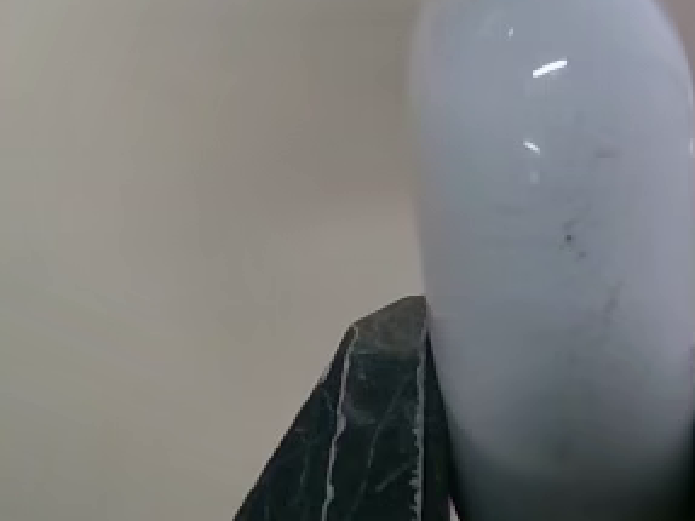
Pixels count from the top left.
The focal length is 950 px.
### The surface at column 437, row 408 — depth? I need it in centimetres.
Approximately 7.5 centimeters

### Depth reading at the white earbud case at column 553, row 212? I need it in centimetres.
Approximately 6.6 centimeters

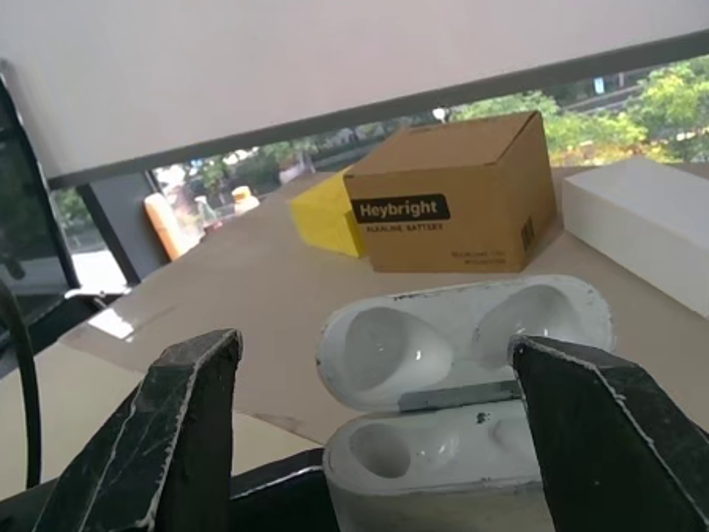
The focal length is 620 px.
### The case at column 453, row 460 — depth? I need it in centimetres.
Approximately 10.5 centimeters

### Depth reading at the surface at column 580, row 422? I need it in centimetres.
Approximately 7.8 centimeters

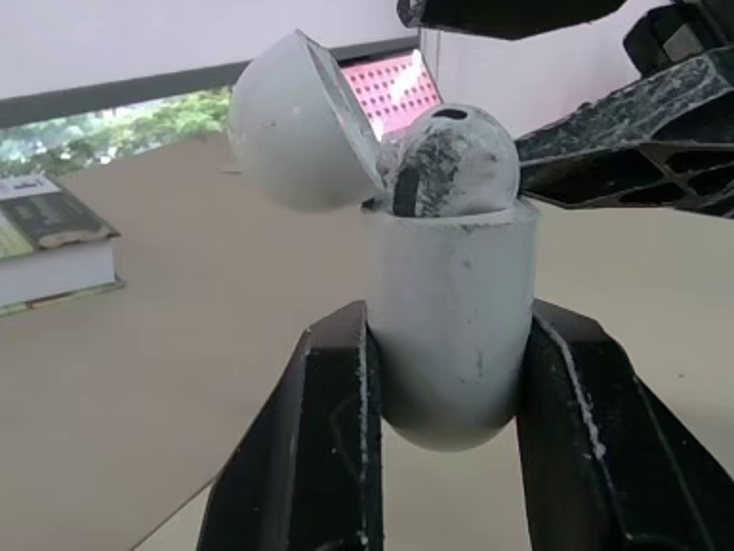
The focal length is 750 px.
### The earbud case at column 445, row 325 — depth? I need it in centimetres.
Approximately 7.9 centimeters

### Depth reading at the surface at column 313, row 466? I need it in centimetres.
Approximately 6.4 centimeters

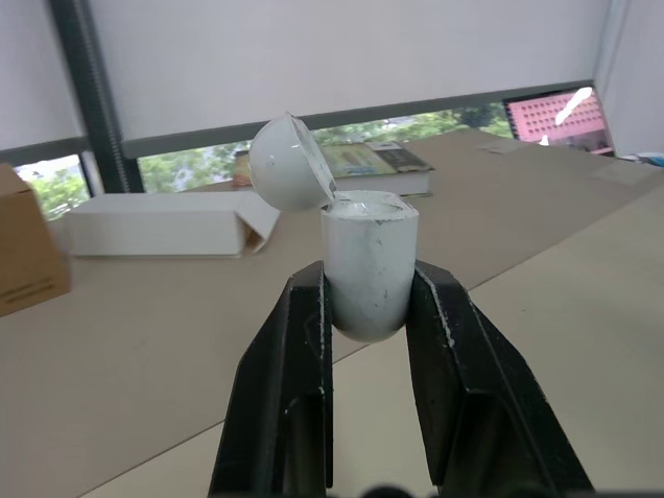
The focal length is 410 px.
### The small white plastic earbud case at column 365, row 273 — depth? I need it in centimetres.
Approximately 8.0 centimeters

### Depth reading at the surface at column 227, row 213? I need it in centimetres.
Approximately 41.8 centimeters

